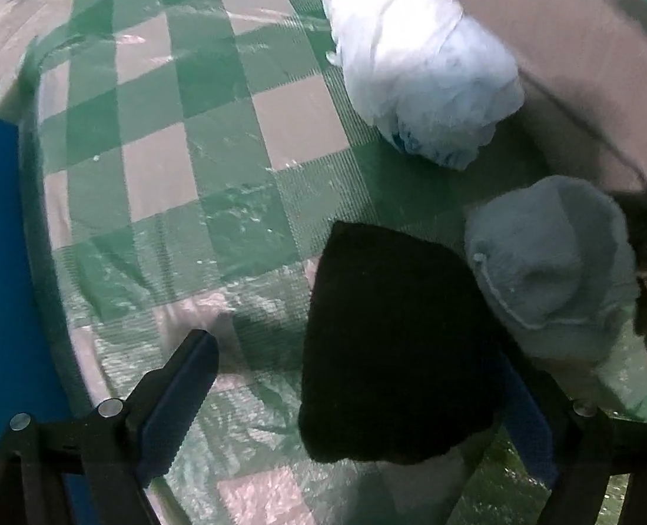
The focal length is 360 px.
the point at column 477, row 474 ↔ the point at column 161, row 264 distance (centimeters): 14.3
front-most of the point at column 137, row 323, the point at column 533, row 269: point at column 533, row 269
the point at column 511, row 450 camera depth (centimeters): 10.7
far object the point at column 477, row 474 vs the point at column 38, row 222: point at column 38, row 222
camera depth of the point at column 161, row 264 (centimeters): 12.8
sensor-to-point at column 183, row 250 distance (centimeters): 12.9
